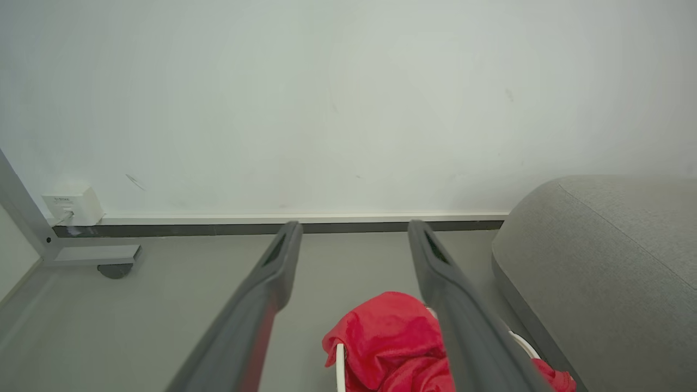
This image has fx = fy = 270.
The distance from the camera to the seat at (598, 261) is 16 inches.
The distance between the lens and the spot at pixel (555, 310) is 19 inches.
Of the clothing at (387, 337) and the spot at pixel (616, 116), the one sitting further away is the spot at pixel (616, 116).
From the viewpoint of this photo, the spot at pixel (360, 338) is 16 inches away.
For the spot at pixel (427, 61) versus the spot at pixel (239, 256), the deeper object is the spot at pixel (239, 256).
